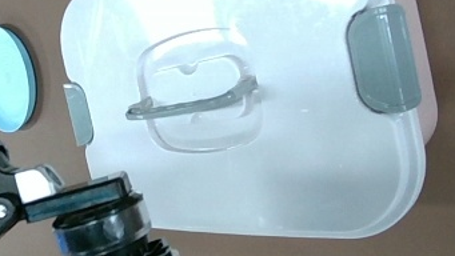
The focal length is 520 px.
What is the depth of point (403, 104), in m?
0.313
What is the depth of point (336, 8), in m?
0.332
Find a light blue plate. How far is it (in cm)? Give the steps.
Pixel: (0, 63)
Edge pixels: (3, 28), (3, 131)
Span in pixels = 131 - 28 = 103 px
True span ≈ 18.6 cm
Depth = focal length * true span / span in pixels = 520 * 18.6 / 103 = 93.9 cm
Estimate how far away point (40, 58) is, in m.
0.825
